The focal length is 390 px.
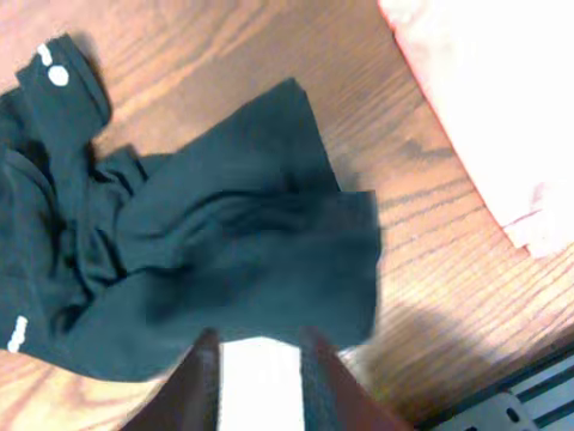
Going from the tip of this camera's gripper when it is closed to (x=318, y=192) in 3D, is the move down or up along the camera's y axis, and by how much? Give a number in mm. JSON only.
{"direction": "up", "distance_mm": 56}

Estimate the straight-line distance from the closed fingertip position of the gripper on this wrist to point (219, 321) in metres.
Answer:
0.25

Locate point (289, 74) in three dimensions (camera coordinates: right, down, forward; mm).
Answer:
(2, -140, 386)

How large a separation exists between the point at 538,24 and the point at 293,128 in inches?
9.14

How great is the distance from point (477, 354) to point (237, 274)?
21.2 cm

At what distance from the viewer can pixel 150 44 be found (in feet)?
1.35

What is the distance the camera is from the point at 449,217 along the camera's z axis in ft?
1.15

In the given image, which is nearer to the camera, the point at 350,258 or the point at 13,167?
the point at 350,258

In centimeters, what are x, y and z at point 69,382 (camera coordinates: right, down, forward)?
(-22.1, 17.0, 37.8)

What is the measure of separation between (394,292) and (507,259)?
9.7 centimetres

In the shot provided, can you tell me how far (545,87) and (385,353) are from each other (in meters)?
0.27

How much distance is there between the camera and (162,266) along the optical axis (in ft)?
1.17

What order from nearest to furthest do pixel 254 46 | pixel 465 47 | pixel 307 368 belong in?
pixel 307 368 < pixel 465 47 < pixel 254 46

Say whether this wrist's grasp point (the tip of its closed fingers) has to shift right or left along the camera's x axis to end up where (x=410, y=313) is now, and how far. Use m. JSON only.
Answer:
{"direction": "right", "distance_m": 0.114}

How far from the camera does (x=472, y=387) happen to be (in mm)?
332

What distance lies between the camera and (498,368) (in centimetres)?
33.1

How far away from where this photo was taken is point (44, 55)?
378 millimetres

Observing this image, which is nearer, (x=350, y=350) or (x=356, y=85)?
(x=350, y=350)

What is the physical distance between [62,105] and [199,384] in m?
0.40

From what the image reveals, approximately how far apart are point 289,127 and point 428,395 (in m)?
0.27

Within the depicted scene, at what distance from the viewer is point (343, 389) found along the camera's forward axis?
2.64 inches

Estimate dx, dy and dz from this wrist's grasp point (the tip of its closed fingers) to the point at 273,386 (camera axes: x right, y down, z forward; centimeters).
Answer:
(-0.5, 12.0, 25.6)

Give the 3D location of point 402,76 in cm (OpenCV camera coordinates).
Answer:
(10.7, -13.0, 37.0)

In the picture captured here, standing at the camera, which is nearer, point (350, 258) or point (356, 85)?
point (350, 258)

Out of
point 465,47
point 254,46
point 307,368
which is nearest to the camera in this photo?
point 307,368

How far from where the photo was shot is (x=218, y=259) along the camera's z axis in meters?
0.35

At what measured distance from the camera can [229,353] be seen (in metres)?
0.36
